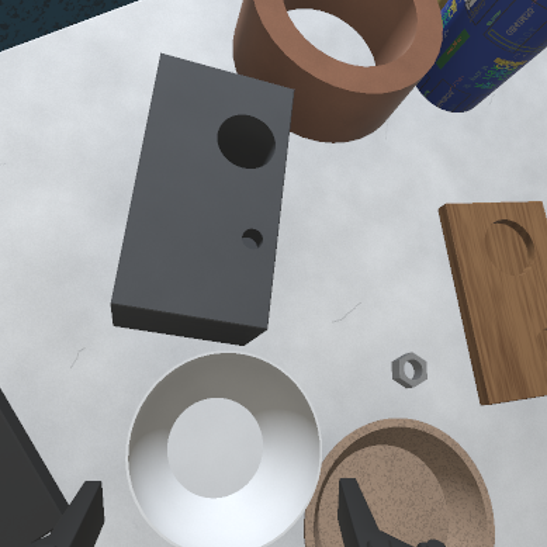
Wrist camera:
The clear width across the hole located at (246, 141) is 1.1 inches.
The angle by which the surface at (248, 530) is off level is 64 deg.
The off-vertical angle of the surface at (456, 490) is 30 deg.
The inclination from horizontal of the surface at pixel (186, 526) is 61 deg.
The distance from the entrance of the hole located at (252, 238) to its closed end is 0.4 inches.
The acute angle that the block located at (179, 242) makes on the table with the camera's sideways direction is 84 deg.
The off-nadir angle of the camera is 23 deg.
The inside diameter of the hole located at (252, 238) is 0.4 inches.
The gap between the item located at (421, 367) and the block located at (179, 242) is 3.2 inches.
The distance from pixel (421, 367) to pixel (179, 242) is 5.7 inches.
